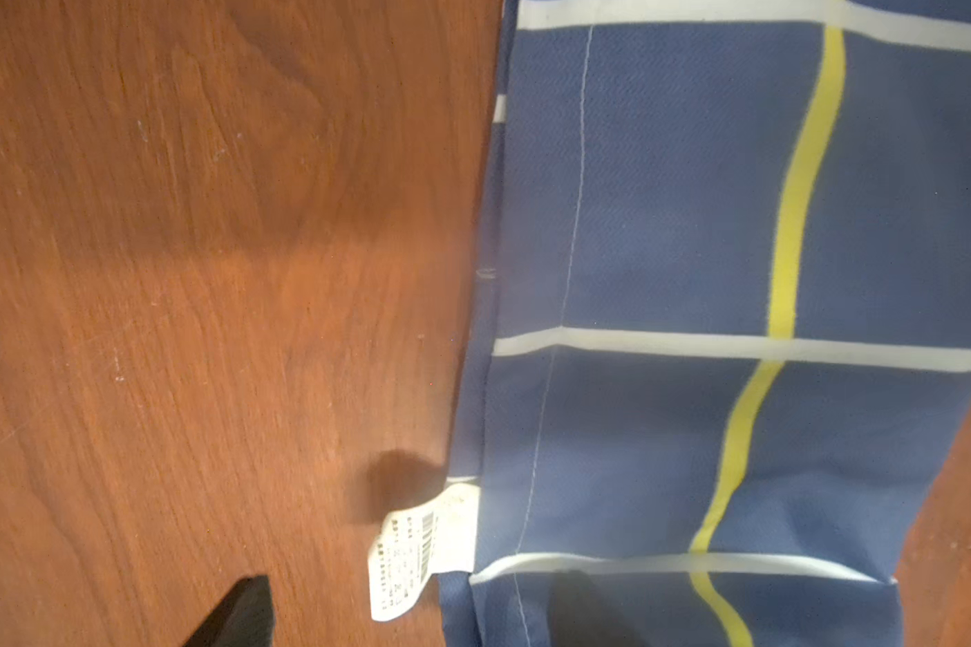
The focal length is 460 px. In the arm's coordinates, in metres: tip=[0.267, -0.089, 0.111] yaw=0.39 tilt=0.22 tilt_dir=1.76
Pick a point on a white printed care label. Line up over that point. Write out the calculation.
White printed care label: pixel (426, 539)
Spot straight below the gripper: (408, 381)
Offset right in the picture ≈ 0.007 m
Offset up in the picture ≈ -0.071 m
Picture right, in the arm's axes = (cos(yaw), sin(yaw)) = (cos(0.39), sin(0.39)) = (0.925, 0.380)
Picture up, in the arm's axes = (-sin(yaw), cos(yaw)) = (-0.380, 0.925)
Move = offset right * picture right + offset up * picture up = 0.007 * (0.925, 0.380) + (-0.071) * (-0.380, 0.925) = (0.033, -0.063) m
Goal = tip + move = (0.267, -0.089) + (0.033, -0.063) = (0.300, -0.152) m
Length of the move = sqrt(0.033^2 + (-0.063)^2) = 0.071 m
Lined up before the move (within 0.02 m)? 0.071 >= 0.02, so no
